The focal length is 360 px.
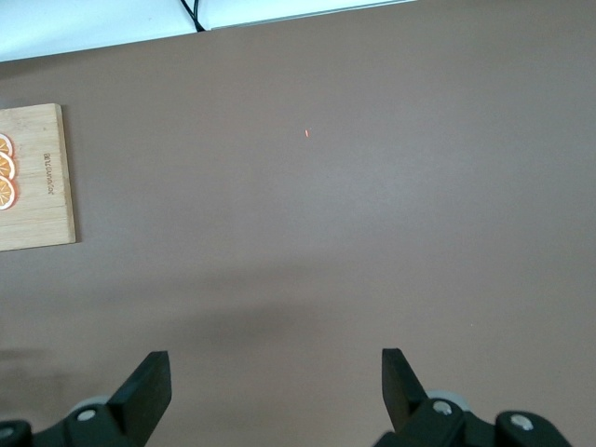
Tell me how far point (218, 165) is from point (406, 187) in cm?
31.2

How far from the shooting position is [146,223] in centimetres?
60.8

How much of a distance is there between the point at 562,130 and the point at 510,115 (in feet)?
0.275

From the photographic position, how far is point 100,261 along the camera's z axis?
0.612 metres

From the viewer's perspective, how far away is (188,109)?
23.76 inches

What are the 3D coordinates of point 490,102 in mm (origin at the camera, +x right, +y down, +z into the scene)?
(307, -197, 577)

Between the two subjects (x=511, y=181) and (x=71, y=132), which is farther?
(x=71, y=132)

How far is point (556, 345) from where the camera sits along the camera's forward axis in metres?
0.573

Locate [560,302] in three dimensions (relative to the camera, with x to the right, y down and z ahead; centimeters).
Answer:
(41.7, 12.4, 57.2)

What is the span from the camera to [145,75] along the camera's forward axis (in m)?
0.608

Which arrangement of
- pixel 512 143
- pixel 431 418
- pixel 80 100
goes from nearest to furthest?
pixel 431 418 < pixel 512 143 < pixel 80 100

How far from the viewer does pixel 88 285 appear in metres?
0.613

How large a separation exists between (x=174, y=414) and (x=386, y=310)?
0.397 metres

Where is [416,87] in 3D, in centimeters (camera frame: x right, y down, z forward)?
(18.9, -22.4, 58.3)

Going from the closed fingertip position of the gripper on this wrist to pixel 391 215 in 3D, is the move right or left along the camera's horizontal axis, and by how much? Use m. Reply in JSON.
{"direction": "right", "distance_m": 0.159}

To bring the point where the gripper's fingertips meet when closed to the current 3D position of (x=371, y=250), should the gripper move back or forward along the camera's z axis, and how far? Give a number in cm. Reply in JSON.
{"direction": "forward", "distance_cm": 42.4}

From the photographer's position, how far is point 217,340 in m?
0.602

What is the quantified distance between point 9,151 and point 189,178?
12.13 inches

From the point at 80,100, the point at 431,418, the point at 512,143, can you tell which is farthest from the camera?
the point at 80,100

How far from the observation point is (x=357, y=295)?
58.9cm

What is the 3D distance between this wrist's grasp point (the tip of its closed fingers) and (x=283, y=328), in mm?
446

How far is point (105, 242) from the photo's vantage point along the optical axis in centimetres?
61.1

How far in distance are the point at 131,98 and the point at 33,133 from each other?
174mm

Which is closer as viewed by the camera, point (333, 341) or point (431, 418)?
point (431, 418)

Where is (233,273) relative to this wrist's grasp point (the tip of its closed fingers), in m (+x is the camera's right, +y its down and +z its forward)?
(-0.101, 0.021, 0.436)

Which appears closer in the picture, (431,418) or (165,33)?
(431,418)

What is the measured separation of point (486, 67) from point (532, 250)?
30.5 centimetres
